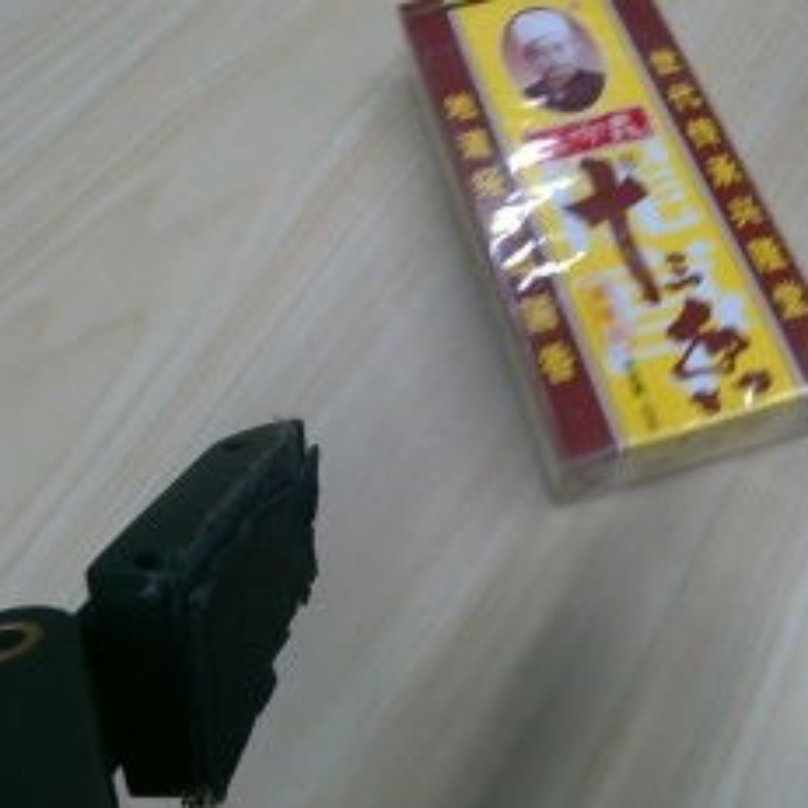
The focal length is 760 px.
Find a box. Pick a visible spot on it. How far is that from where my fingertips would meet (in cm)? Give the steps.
Where the fingertips would meet: pixel (575, 470), depth ≈ 11.4 cm
Box: pixel (683, 365), depth ≈ 14.2 cm
Ahead = object depth − fingertip depth = 14.2 − 11.4 = 2.8 cm
Right of the fingertips ≈ 2.3 cm
Down from the fingertips ≈ -1.8 cm
Total distance = √(ahead² + right² + down²) = √(2.8² + 2.3² + (-1.8)²) = 4.0 cm
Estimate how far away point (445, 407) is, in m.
0.16
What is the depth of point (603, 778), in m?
0.14
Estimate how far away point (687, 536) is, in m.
0.15
